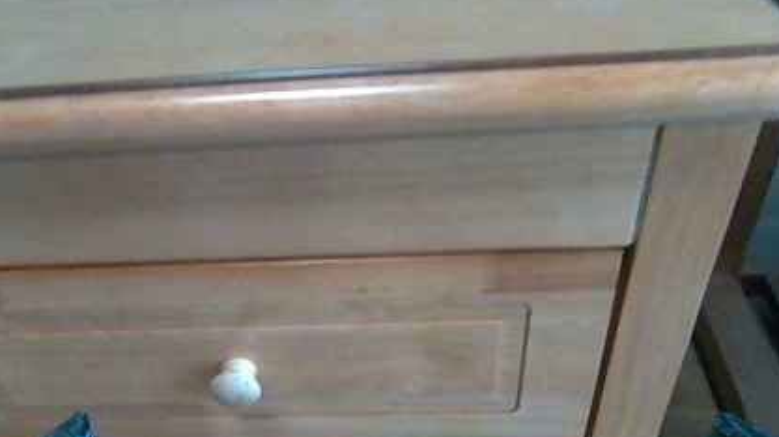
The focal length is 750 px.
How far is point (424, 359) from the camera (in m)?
0.376
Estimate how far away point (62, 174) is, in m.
0.307
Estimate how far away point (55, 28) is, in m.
0.330
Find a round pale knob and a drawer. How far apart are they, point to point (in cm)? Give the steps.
Round pale knob: at (234, 387), depth ≈ 36.9 cm
Drawer: at (441, 350), depth ≈ 37.1 cm
Difference in the image plane ≈ 10.5 cm
Depth difference = 37.1 - 36.9 = 0.2 cm
Straight-line distance = sqrt(difference in the image plane^2 + depth difference^2) = sqrt(10.5^2 + 0.2^2) = 10.5 cm
